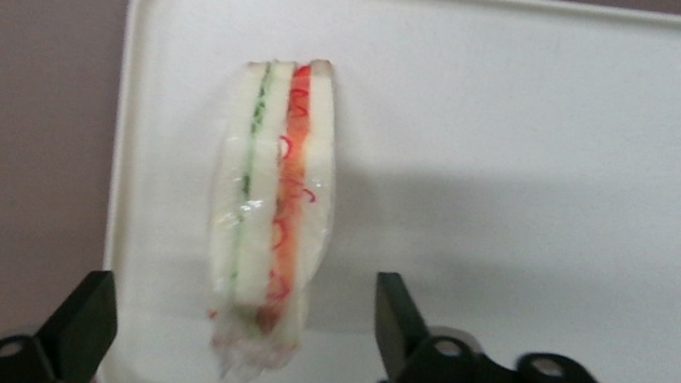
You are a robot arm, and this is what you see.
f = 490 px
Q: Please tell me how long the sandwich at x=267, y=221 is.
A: My estimate is 14.4cm.
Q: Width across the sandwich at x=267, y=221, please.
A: Just about 4.9cm.
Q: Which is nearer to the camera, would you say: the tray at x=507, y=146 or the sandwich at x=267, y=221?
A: The nearer one is the sandwich.
